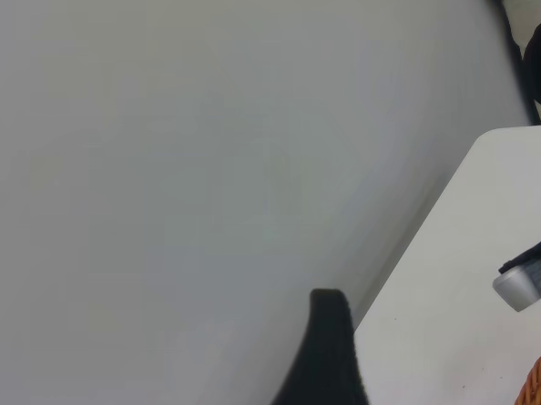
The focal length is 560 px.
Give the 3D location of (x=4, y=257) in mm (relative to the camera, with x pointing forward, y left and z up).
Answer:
(409, 194, -40)

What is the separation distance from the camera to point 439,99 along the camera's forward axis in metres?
0.71

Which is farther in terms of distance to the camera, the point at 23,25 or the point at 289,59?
the point at 289,59

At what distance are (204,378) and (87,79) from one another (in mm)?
297

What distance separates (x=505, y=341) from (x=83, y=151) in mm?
398

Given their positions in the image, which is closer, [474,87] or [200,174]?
[200,174]

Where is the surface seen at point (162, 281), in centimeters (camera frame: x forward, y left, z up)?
(49.9, 9.6, -7.1)

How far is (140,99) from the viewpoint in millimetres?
467

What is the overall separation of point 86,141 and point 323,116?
26.5cm

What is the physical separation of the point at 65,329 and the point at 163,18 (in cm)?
26.8

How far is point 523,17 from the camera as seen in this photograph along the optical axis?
2.462 ft

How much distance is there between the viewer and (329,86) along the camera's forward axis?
1.982ft

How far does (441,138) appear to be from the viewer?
0.73m

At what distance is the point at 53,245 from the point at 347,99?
0.35 metres

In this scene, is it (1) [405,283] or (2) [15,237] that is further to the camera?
(1) [405,283]

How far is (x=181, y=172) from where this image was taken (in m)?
0.50

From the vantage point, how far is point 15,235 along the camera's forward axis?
41.3cm

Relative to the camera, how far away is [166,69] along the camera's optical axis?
0.48 m

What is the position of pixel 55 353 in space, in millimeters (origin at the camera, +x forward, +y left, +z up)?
(444, 170, -120)

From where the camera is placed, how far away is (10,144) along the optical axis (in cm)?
40.4

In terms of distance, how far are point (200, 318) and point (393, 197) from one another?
0.30 meters
